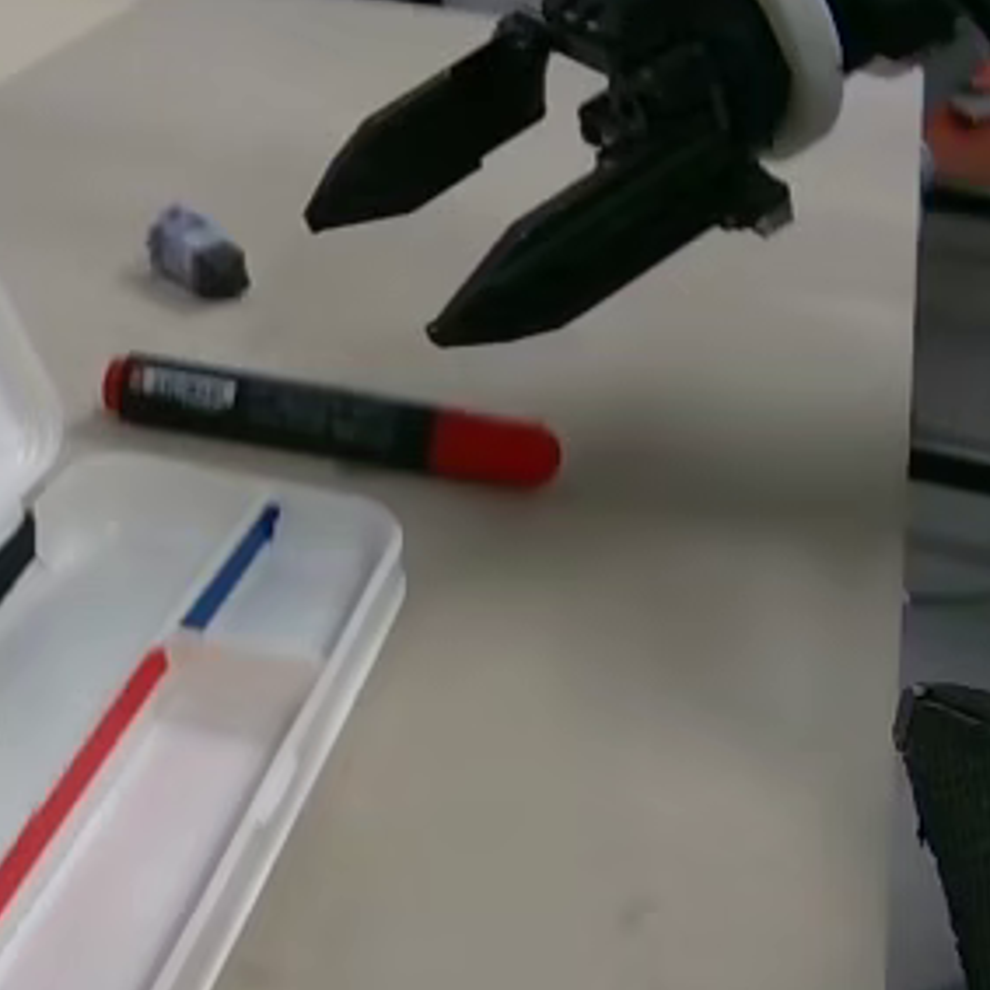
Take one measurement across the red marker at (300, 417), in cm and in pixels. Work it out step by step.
Actual size ≈ 12.7 cm
Opposite edges: (108, 384), (556, 461)
Size in the image = sqrt((556 - 108)^2 + (461 - 384)^2) = 455 px
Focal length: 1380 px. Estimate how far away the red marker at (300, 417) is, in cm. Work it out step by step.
Depth = focal length * actual size / size in the image = 1380 * 12.7 / 455 = 38.5 cm
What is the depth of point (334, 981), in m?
0.242
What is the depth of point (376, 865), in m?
0.264
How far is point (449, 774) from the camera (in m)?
0.283
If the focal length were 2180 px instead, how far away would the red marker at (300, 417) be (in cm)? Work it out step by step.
Depth = focal length * actual size / size in the image = 2180 * 12.7 / 455 = 60.8 cm
